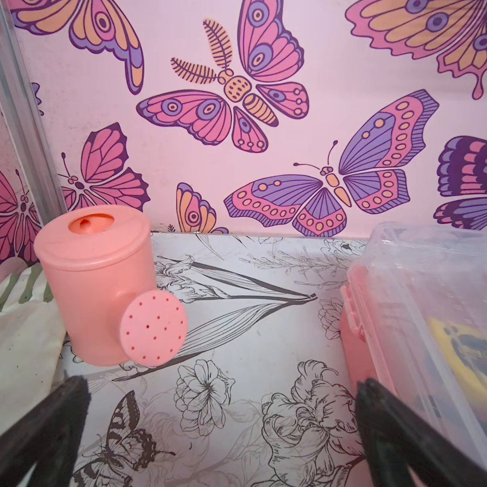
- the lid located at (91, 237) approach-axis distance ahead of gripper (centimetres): 13.7
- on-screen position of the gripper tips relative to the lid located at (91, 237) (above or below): below
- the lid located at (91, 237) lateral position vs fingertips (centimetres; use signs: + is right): -10.8
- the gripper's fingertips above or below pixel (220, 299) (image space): below
